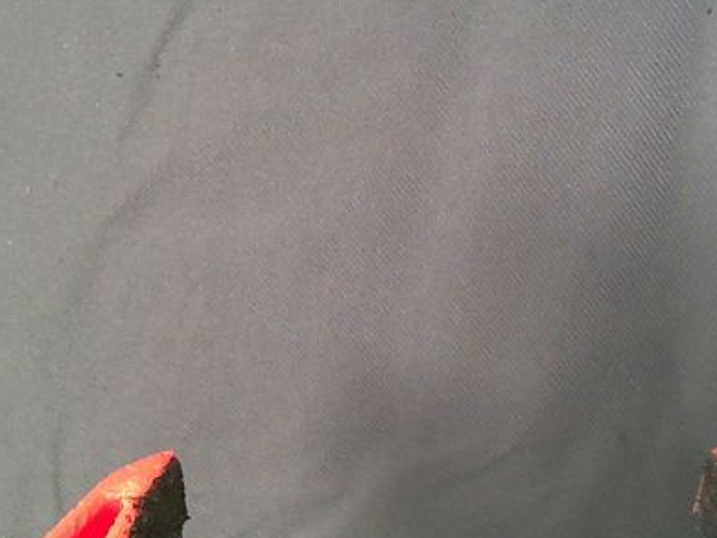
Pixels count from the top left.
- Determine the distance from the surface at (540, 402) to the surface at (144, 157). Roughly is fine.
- 11 cm
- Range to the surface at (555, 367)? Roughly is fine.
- 17 cm
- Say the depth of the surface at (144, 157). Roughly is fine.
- 17 cm
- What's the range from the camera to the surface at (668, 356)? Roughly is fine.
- 17 cm
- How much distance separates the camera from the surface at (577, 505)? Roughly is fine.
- 17 cm
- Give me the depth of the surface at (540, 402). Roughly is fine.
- 17 cm
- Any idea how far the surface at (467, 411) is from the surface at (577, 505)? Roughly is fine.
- 4 cm
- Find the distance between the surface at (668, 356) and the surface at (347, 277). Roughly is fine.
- 8 cm
